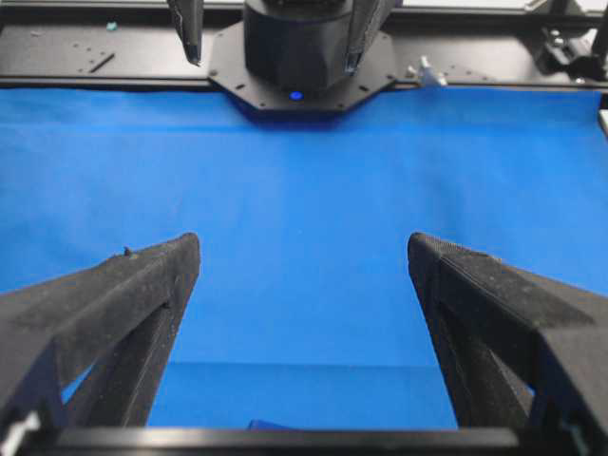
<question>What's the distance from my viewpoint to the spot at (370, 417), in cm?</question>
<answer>Around 40.7 centimeters.</answer>
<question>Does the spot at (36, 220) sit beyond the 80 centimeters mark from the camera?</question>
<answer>no</answer>
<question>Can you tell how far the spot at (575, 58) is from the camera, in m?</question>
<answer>The camera is 0.705 meters from the spot at (575, 58).</answer>
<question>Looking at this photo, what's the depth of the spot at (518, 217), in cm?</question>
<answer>I'd say 54.1 centimeters.</answer>
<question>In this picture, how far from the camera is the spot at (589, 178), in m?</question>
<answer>It's 0.576 meters away.</answer>
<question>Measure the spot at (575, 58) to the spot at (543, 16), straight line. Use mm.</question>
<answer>Around 91 millimeters.</answer>
